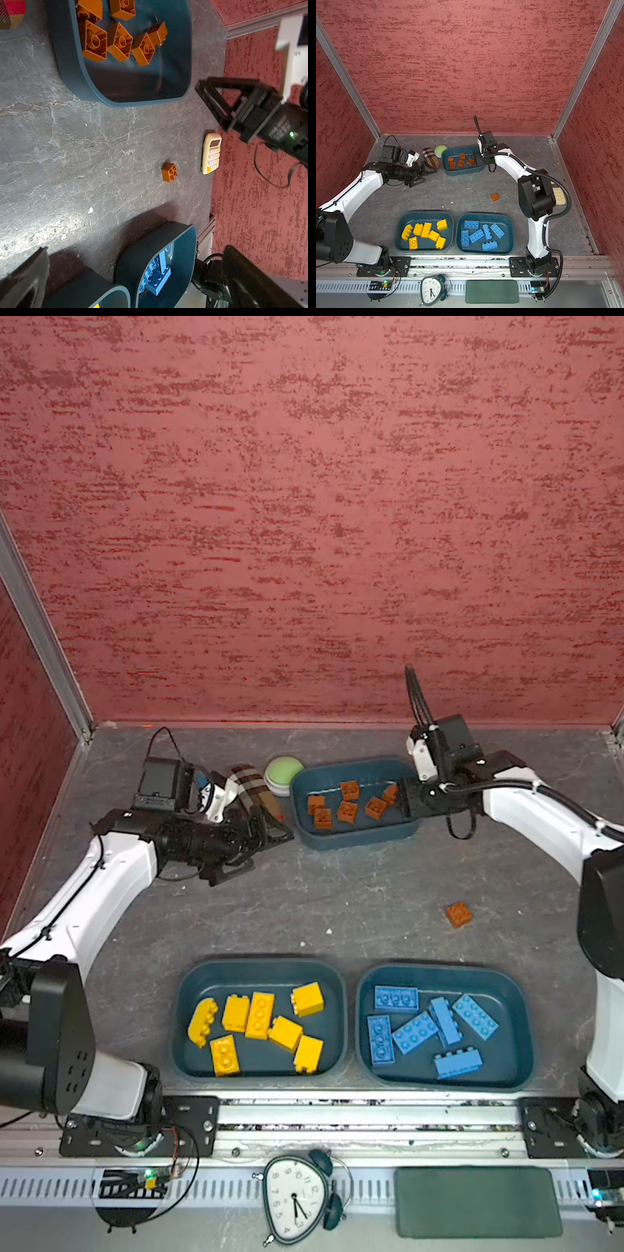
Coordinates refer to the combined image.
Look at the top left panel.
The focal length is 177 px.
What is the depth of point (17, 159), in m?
0.190
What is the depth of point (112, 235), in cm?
31.5
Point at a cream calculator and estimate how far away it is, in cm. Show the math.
Position in the image: (211, 154)
Opposite edges: (208, 173), (213, 132)
Apparent span = sqrt((213 - 208)^2 + (173 - 132)^2) = 41 px
Physical span ≈ 13.4 cm
Depth = focal length * physical span / apparent span = 177 * 13.4 / 41 = 57.8 cm
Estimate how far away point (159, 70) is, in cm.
35.7
